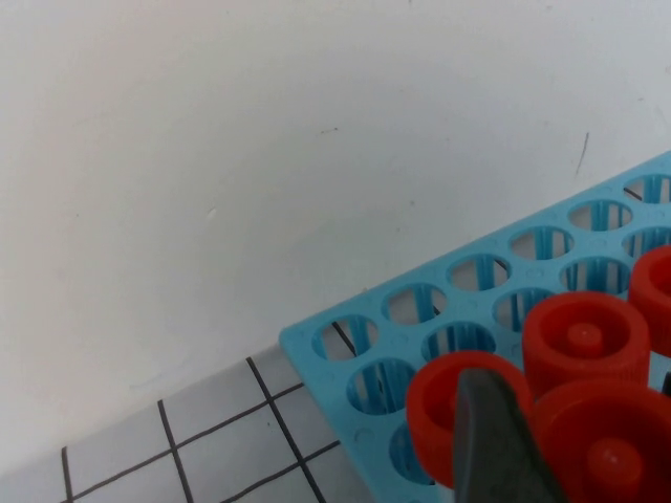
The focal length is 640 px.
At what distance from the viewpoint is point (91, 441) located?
33.8 centimetres

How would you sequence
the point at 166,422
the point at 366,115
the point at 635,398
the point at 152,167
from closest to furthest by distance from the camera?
the point at 635,398 → the point at 152,167 → the point at 366,115 → the point at 166,422

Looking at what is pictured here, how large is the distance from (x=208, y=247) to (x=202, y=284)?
0.83 inches

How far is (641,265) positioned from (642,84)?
0.248 m

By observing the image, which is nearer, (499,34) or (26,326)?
(26,326)

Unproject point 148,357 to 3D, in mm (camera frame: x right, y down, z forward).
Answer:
(-98, 52, 332)

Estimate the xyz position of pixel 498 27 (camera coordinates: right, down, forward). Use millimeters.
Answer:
(80, -115, 321)

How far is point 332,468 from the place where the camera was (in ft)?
0.959

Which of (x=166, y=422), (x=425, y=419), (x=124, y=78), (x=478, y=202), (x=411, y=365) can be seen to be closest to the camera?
(x=425, y=419)

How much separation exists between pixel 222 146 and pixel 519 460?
23.5 centimetres

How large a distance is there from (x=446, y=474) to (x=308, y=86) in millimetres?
202

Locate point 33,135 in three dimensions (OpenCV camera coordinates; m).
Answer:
(-0.122, -0.049, 0.258)

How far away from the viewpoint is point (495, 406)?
0.097 meters

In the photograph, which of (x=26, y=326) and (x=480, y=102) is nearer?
(x=26, y=326)

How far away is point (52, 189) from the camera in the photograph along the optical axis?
0.891ft

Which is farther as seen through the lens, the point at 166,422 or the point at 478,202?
the point at 478,202

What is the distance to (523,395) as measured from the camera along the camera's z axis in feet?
0.478

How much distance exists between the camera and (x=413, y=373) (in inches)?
9.22

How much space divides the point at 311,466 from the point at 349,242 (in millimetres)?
117

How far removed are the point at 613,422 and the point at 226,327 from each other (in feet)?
0.799

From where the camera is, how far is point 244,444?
31.5 centimetres

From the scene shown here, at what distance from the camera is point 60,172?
0.269m

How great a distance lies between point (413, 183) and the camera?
1.128 ft
